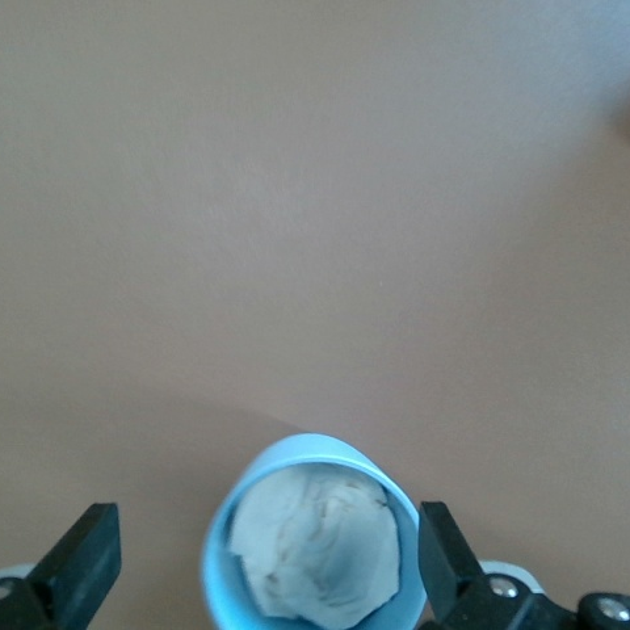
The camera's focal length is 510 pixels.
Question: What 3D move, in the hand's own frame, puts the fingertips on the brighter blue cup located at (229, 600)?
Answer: left by 0.7 inches, down by 1.7 inches, forward by 0.7 inches

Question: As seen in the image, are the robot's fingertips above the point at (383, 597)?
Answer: yes

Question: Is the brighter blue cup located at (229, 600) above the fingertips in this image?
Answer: no

